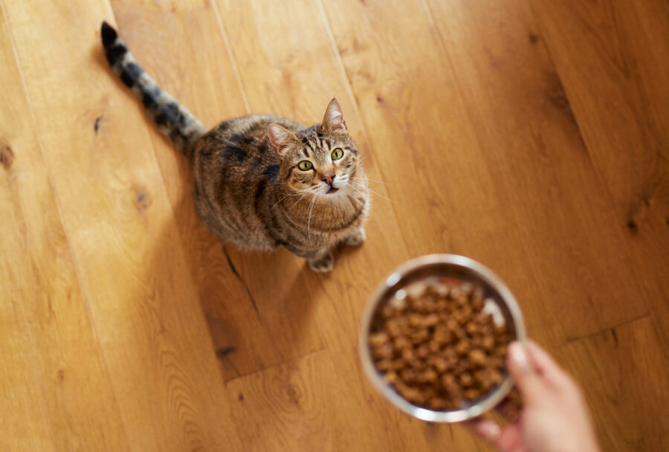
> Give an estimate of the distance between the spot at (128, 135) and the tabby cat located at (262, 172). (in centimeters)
34 cm
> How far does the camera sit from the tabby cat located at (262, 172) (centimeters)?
102 cm
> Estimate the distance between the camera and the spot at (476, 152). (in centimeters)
118 cm
